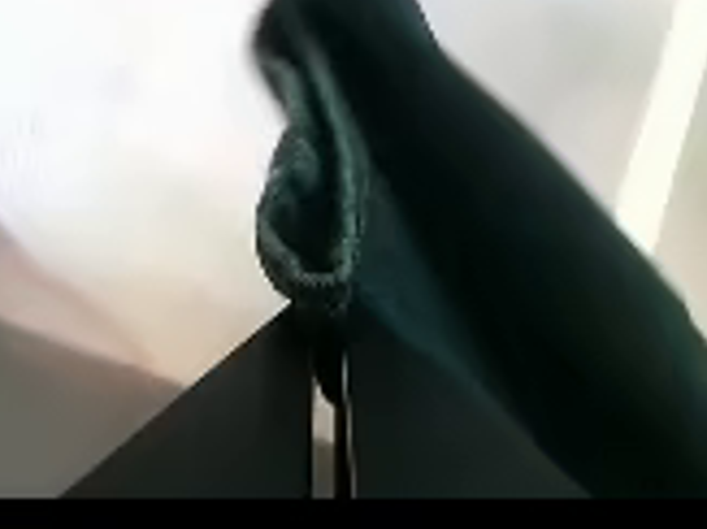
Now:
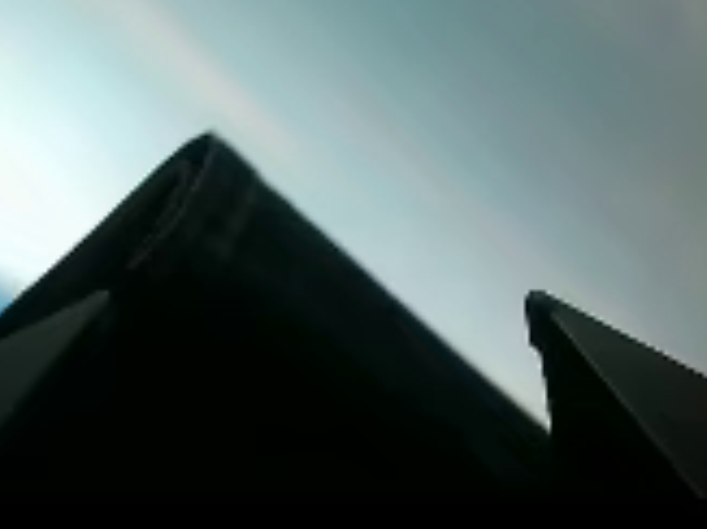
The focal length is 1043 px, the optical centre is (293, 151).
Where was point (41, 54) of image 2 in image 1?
out of view
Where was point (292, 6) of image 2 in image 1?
out of view
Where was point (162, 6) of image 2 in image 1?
out of view
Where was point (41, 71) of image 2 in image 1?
out of view
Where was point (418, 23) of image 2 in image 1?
out of view
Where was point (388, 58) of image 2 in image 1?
out of view
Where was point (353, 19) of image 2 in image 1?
out of view
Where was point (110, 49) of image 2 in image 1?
out of view
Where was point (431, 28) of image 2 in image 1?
out of view
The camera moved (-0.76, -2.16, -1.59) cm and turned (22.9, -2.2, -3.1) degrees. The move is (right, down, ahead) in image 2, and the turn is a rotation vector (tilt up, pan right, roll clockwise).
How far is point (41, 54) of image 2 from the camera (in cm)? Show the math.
Same point in image 1: out of view, so can't triangulate
Estimated depth: about 27.7 cm
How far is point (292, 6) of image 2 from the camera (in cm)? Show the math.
Same point in image 1: out of view, so can't triangulate
Estimated depth: about 32.0 cm
